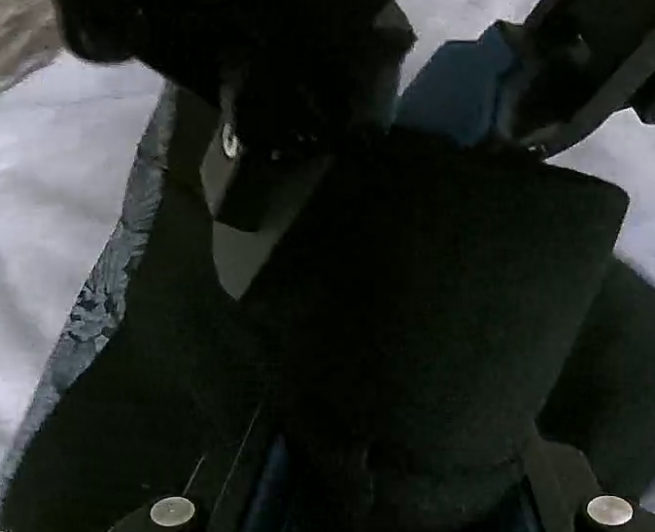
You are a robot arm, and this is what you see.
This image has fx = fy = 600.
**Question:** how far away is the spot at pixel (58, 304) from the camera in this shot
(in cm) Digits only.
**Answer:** 34.3

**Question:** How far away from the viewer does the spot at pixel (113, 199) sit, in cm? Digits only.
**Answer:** 36.2

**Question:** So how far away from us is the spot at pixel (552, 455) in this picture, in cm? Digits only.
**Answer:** 9.0

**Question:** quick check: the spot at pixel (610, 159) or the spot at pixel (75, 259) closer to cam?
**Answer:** spot at pixel (610, 159)

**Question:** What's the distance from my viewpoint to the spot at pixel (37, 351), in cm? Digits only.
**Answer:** 33.4

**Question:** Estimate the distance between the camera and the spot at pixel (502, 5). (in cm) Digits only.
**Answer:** 31.0

